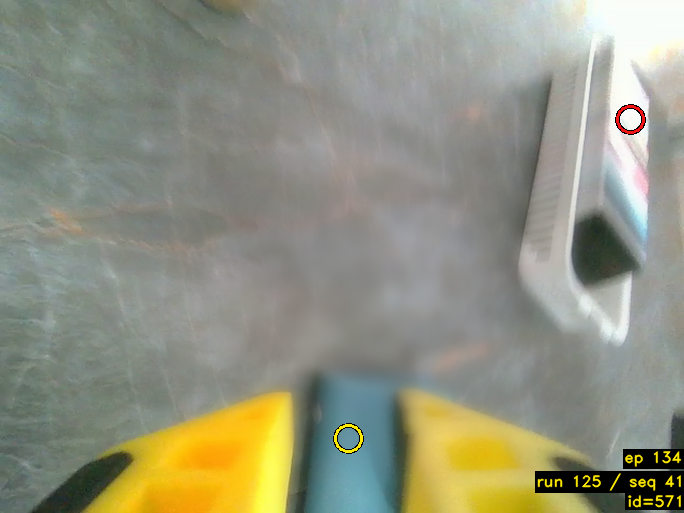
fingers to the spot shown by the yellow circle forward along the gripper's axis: 50 millimeters.
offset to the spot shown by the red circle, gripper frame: 248 millimeters to the right; 23 millimeters up; 310 millimeters forward.
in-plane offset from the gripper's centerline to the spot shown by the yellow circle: 2 millimeters to the right; 66 millimeters down.
